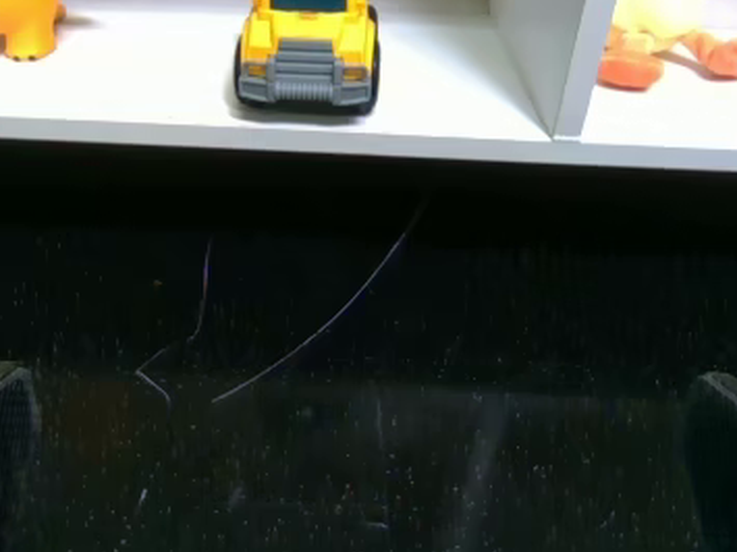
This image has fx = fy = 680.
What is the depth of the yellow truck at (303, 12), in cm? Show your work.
Physical size ≈ 5.3 cm
Edges: (251, 9), (375, 18)
Apparent size = √((375 - 251)² + (18 - 9)²) = 124 px
Depth = focal length × physical size / apparent size = 680 × 5.3 / 124 = 29.1 cm
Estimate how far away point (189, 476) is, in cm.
25.6
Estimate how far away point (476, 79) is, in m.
0.340
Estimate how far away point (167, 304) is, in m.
0.335
